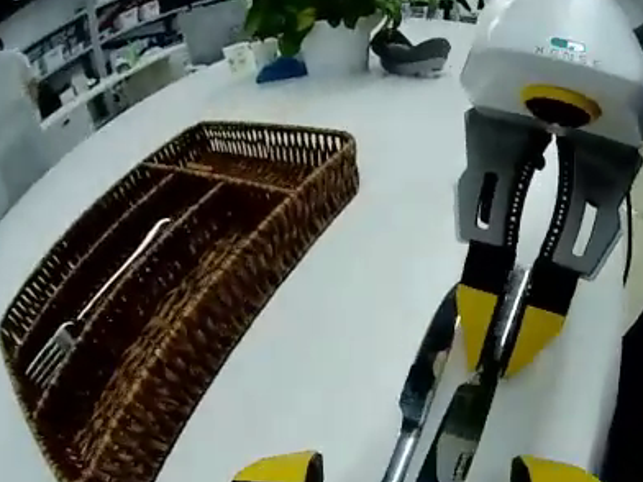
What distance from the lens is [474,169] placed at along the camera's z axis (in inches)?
5.95

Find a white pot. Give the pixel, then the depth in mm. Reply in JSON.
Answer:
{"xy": [337, 48], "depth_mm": 618}

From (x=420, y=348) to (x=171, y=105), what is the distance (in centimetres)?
79.3

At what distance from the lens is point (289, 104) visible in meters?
0.56

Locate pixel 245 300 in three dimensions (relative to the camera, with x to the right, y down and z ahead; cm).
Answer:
(-5.3, 3.9, 23.0)

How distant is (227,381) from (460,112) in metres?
0.46

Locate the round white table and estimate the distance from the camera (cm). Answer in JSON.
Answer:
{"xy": [287, 371], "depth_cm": 20.5}

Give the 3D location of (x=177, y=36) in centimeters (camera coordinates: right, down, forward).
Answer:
(-190.2, -243.1, 340.2)

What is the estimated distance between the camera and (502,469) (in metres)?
0.13

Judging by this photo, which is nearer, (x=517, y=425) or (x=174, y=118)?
(x=517, y=425)

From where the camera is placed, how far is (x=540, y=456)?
13.2cm

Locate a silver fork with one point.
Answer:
(64,336)

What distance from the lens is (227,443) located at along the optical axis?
17.6 cm

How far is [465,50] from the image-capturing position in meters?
0.81

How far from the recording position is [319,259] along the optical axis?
0.890ft

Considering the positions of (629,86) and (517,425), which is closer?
(629,86)

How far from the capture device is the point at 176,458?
17.2 cm

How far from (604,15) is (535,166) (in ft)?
0.32

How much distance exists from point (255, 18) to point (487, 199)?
62.1 centimetres

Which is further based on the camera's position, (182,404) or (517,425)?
(182,404)
